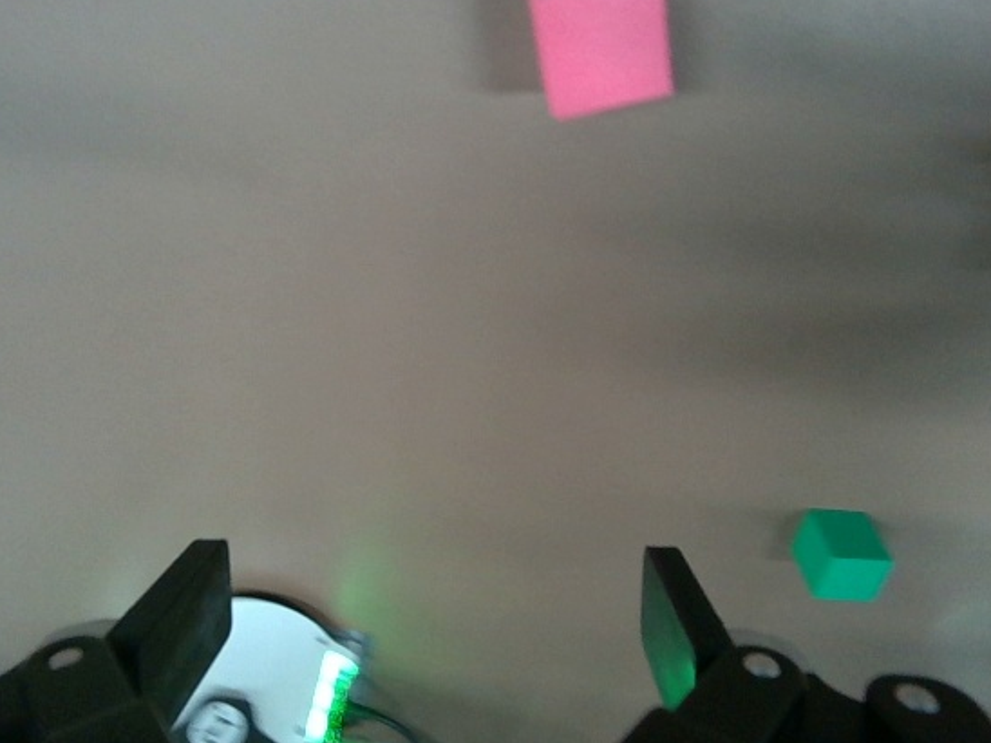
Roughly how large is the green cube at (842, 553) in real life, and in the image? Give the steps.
True span: about 6.9 cm
Opposite edges: (842, 510), (842, 599)
Apparent span = 599 - 510 = 89 px
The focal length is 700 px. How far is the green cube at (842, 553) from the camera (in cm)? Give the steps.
Depth = focal length * true span / apparent span = 700 * 6.9 / 89 = 54.3 cm
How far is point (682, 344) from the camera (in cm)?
48.9
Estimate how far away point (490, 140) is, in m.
0.415
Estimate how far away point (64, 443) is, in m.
0.547
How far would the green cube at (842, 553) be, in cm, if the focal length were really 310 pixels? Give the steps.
Depth = focal length * true span / apparent span = 310 * 6.9 / 89 = 24.0 cm
